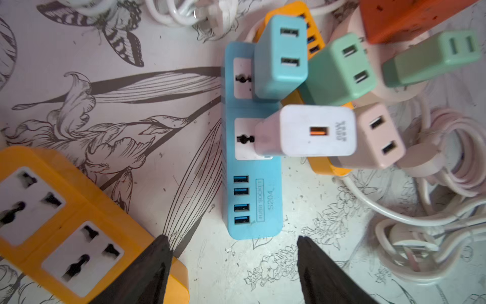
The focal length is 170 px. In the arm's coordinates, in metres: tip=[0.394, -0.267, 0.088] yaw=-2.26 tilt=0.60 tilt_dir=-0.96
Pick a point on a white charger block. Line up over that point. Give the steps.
White charger block: at (306, 130)
Where the gripper would land: (225, 221)
Gap right in the picture ≈ 0.042 m
Gap up in the picture ≈ 0.061 m
Picture right, in the arm's axes = (cos(yaw), sin(yaw)) = (cos(-2.26), sin(-2.26)) = (-0.636, -0.772)
Picture up, in the arm's axes = (-sin(yaw), cos(yaw)) = (0.772, -0.636)
Move = gap right × picture right + gap up × picture up = 0.042 × (-0.636, -0.772) + 0.061 × (0.772, -0.636) = (0.020, -0.071) m
Goal = tip + move = (0.394, -0.267) + (0.020, -0.071) = (0.414, -0.338) m
Distance to move = √(0.020² + (-0.071)²) = 0.074 m
Lined up before the move (within 0.02 m)? 0.074 ≥ 0.02, so no
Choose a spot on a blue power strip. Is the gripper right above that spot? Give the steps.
Blue power strip: at (252, 195)
Where the gripper would land: (225, 221)
Gap right in the picture ≈ 0.022 m
Gap up in the picture ≈ 0.018 m
Picture right, in the arm's axes = (cos(yaw), sin(yaw)) = (cos(-2.26), sin(-2.26)) = (-0.636, -0.772)
Picture up, in the arm's axes = (-sin(yaw), cos(yaw)) = (0.772, -0.636)
Move = gap right × picture right + gap up × picture up = 0.022 × (-0.636, -0.772) + 0.018 × (0.772, -0.636) = (0.000, -0.028) m
Goal = tip + move = (0.394, -0.267) + (0.000, -0.028) = (0.394, -0.295) m
Distance to move = √(0.000² + (-0.028)²) = 0.028 m
Lined up (within 0.02 m)? 0.028 ≥ 0.02, so no
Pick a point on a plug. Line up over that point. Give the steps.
Plug: at (380, 149)
Where the gripper would land: (225, 221)
Gap right in the picture ≈ 0.102 m
Gap up in the picture ≈ 0.051 m
Picture right, in the arm's axes = (cos(yaw), sin(yaw)) = (cos(-2.26), sin(-2.26)) = (-0.636, -0.772)
Picture up, in the arm's axes = (-sin(yaw), cos(yaw)) = (0.772, -0.636)
Move = gap right × picture right + gap up × picture up = 0.102 × (-0.636, -0.772) + 0.051 × (0.772, -0.636) = (-0.026, -0.111) m
Goal = tip + move = (0.394, -0.267) + (-0.026, -0.111) = (0.368, -0.378) m
Distance to move = √((-0.026)² + (-0.111)²) = 0.114 m
Lined up before the move (within 0.02 m)? 0.114 ≥ 0.02, so no
